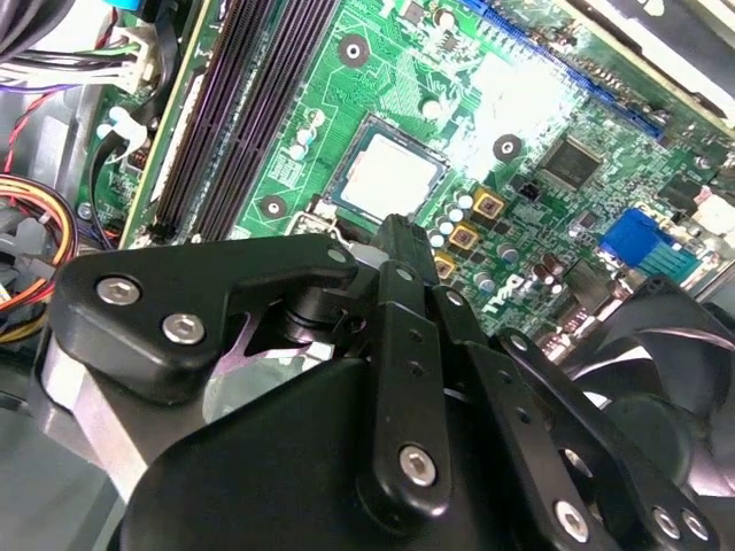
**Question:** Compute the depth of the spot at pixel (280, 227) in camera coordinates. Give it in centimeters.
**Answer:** About 21 cm.

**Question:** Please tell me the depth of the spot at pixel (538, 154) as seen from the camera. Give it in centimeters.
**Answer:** About 20 cm.

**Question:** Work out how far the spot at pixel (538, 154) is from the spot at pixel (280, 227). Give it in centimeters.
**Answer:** About 12 cm.

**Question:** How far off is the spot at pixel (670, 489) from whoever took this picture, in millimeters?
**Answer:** About 90 mm.

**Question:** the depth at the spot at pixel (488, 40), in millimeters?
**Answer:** About 173 mm.

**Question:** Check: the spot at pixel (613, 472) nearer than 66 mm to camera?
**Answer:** No.

